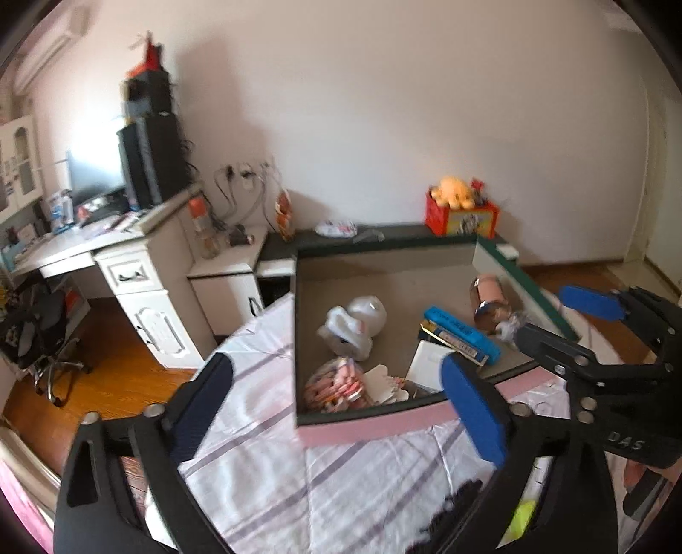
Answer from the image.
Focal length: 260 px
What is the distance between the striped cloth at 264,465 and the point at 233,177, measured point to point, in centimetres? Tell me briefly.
Approximately 120.0 cm.
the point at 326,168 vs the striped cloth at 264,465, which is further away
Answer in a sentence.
It would be the point at 326,168.
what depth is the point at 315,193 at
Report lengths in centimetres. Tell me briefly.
About 118.8 cm from the camera.
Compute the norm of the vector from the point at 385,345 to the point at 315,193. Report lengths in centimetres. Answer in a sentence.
I'd say 104.8 cm.
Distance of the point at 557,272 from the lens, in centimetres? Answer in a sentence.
The depth is 152.0 cm.
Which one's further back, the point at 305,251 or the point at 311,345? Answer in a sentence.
My answer is the point at 305,251.
